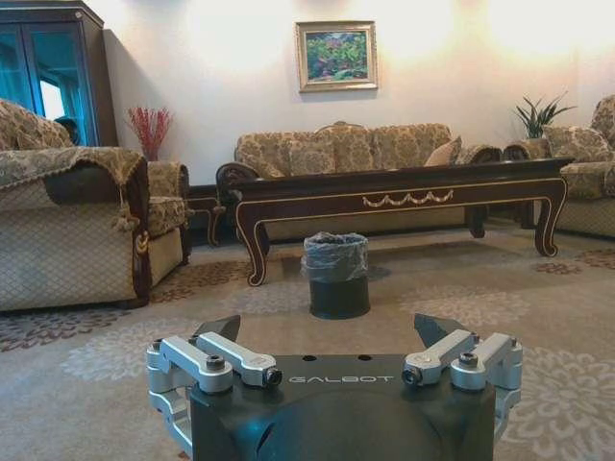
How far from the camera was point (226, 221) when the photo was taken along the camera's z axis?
10.353 ft

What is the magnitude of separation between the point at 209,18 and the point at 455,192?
3.057 meters

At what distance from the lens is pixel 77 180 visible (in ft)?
4.526

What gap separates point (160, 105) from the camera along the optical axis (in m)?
3.676

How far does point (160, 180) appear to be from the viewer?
2.323m

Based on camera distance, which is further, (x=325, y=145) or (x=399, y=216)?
(x=325, y=145)

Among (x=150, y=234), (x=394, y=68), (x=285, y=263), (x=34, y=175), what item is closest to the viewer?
(x=34, y=175)

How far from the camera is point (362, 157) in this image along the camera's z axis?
360.6 cm

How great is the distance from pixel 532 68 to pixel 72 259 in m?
4.522

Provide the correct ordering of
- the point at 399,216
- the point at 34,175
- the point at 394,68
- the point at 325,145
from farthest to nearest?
the point at 394,68 > the point at 325,145 > the point at 399,216 > the point at 34,175

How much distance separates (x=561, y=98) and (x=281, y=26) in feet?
10.039

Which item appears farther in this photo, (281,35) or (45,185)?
(281,35)

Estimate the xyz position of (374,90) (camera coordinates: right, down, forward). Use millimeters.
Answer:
(671, -1475, 3853)

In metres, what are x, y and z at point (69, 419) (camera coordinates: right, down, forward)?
(-0.534, 0.412, 0.840)

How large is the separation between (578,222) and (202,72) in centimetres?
339.3

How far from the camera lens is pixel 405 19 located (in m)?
3.791

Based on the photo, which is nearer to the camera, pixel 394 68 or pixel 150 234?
pixel 150 234

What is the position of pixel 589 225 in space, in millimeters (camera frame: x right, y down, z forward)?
(1729, -61, 2308)

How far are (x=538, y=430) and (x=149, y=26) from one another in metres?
4.199

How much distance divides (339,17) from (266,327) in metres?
3.498

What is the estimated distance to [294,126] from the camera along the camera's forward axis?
3.828 meters

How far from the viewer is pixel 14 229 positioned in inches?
59.11

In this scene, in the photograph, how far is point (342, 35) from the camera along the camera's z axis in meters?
3.742
